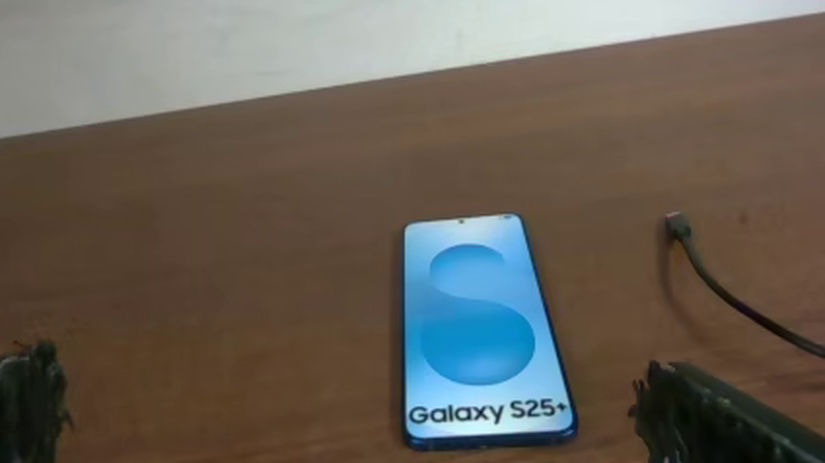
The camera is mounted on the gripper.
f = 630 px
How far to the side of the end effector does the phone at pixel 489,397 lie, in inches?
2.3 inches right

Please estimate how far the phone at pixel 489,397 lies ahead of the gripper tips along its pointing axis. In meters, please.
0.140 meters

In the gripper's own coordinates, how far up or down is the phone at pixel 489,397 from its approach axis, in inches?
5.8 inches down

